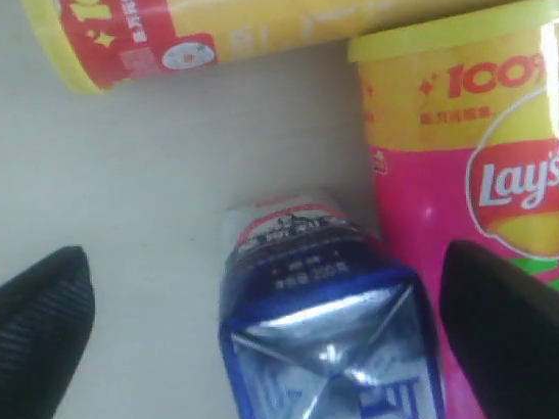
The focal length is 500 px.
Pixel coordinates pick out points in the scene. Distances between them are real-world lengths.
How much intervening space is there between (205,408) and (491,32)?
0.191m

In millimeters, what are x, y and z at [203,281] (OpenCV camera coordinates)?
(-34, 32, 224)

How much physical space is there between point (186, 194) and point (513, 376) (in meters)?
0.155

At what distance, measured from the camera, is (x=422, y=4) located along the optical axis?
14.3 cm

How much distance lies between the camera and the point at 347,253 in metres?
0.127

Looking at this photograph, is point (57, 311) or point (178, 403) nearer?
point (57, 311)

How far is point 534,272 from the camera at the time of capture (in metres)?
0.155

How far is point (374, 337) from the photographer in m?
0.115

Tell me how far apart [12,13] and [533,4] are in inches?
7.26

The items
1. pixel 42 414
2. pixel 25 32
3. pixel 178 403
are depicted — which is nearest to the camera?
pixel 42 414

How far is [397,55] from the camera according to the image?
0.483 ft

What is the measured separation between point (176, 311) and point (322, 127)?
10.3 cm

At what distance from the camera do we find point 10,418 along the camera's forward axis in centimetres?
8.0

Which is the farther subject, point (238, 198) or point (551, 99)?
point (238, 198)

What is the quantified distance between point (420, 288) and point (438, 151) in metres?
0.052

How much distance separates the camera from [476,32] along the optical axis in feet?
0.449

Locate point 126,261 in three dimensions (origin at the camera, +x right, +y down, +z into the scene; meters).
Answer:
(-0.066, 0.022, 0.218)

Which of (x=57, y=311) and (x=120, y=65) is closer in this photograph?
(x=57, y=311)

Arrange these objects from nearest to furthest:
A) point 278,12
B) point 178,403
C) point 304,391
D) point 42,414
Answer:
1. point 42,414
2. point 304,391
3. point 278,12
4. point 178,403

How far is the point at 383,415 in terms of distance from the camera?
0.120 metres

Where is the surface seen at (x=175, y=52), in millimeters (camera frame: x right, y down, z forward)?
(-31, -46, 146)

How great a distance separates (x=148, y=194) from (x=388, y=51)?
0.117 meters

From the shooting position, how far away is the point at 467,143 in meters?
0.146
